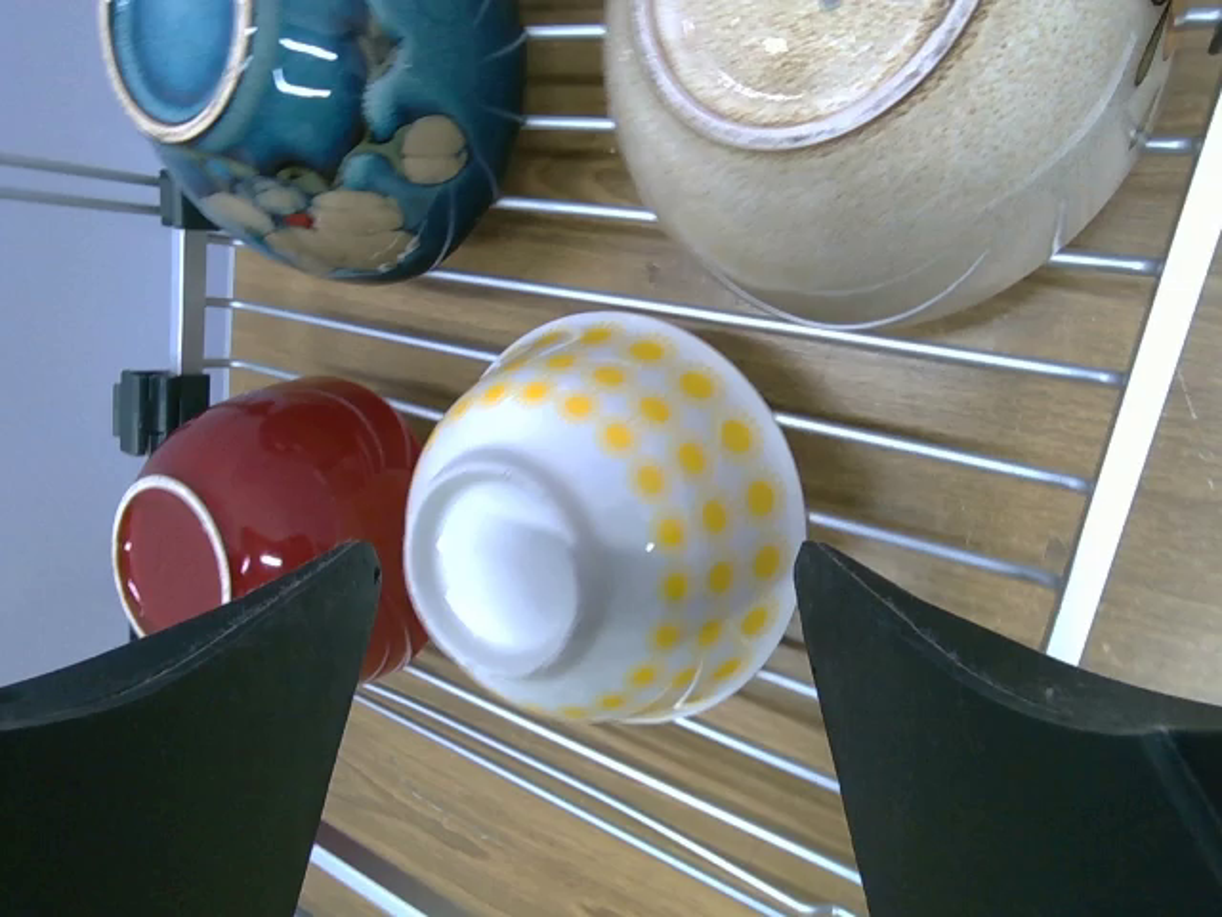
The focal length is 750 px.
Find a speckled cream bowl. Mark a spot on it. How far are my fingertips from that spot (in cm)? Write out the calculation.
Where the fingertips would meet: pixel (583, 562), depth ≈ 14.9 cm
Speckled cream bowl: pixel (881, 134), depth ≈ 11.9 cm
Ahead = object depth - fingertip depth = 11.9 - 14.9 = -3.0 cm
Right of the fingertips ≈ 4.9 cm
Down from the fingertips ≈ -7.2 cm
Distance = √(ahead² + right² + down²) = √((-3.0)² + 4.9² + (-7.2)²) = 9.2 cm
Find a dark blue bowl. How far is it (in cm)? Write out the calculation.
Pixel: (314, 104)
Edges: (151, 142), (510, 142)
Apparent span = 510 - 151 = 359 px
Real span ≈ 9.5 cm
Depth = focal length × real span / apparent span = 750 × 9.5 / 359 = 19.8 cm
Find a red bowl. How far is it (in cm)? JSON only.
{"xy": [268, 509], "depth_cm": 22.1}
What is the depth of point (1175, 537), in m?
0.194
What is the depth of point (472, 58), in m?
0.200
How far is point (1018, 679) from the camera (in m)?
0.080
